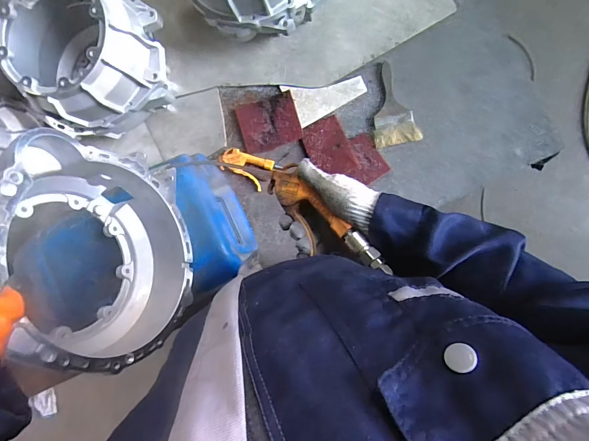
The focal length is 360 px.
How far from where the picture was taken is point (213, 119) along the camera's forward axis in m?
0.941

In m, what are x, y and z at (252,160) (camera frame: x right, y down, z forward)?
(-0.110, -0.154, 0.914)

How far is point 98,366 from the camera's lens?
1.592 feet

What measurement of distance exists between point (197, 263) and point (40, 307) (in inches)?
14.40

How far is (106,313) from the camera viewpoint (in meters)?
0.626

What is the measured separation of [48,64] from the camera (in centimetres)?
88.4

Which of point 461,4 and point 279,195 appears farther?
point 461,4

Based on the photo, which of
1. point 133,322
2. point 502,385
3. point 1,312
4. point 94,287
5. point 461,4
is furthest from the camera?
point 461,4

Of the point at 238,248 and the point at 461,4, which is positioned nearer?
the point at 238,248

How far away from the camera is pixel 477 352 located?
0.161 m

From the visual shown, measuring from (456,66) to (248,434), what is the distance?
924mm

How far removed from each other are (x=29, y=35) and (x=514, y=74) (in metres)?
1.149

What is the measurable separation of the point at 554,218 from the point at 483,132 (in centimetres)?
61.8

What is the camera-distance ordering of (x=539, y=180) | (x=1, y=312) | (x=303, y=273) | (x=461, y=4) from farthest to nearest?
1. (x=539, y=180)
2. (x=461, y=4)
3. (x=1, y=312)
4. (x=303, y=273)

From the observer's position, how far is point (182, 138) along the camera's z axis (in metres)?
0.957

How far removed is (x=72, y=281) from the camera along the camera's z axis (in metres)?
0.734

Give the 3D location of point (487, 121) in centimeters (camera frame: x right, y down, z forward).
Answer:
(46.9, -24.1, 86.1)

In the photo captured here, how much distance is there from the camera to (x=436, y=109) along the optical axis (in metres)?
0.859

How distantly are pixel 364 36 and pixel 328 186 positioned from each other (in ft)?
2.119

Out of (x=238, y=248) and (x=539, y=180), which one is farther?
(x=539, y=180)

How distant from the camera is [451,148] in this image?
86.0cm

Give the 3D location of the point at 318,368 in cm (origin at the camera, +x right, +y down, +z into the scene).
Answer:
(1.2, 7.7, 18.5)

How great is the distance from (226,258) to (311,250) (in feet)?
0.994
